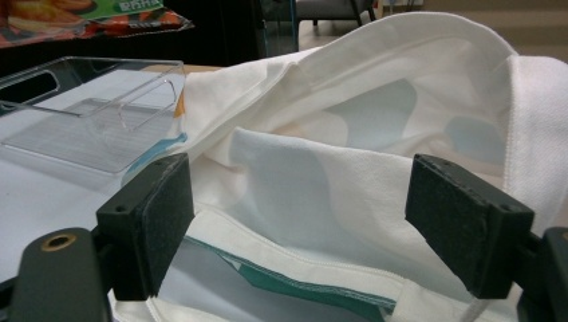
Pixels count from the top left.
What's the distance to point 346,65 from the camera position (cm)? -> 23.0
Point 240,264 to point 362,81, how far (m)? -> 0.166
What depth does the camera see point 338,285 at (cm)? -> 15.9
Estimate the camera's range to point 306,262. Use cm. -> 17.4
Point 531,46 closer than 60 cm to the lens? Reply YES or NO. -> NO
